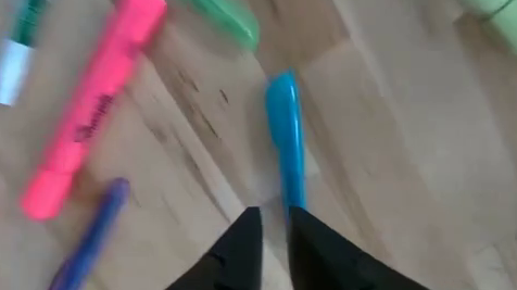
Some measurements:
Question: State whether the pink marker at (141, 7) appears to the left or right of the gripper in the photo. Format: JSON
Answer: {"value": "left"}

Question: In the photo, which way is away from the blue marker at (284, 111) for the gripper, vertically speaking? Format: JSON
Answer: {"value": "down"}

Question: The spot occupied by the blue marker at (284, 111) is where the green marker at (17, 43) needs to end up; what move in the camera's left/right, up/down and forward/back directions gets it there? (Unit: m) Roughly is fine. Use signs: + is left and down and forward. Format: JSON
Answer: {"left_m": -0.12, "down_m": 0.03, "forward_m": 0.01}

Question: The direction from the blue marker at (284, 111) to the pink marker at (141, 7) in the image: down or up? Format: JSON
Answer: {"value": "up"}

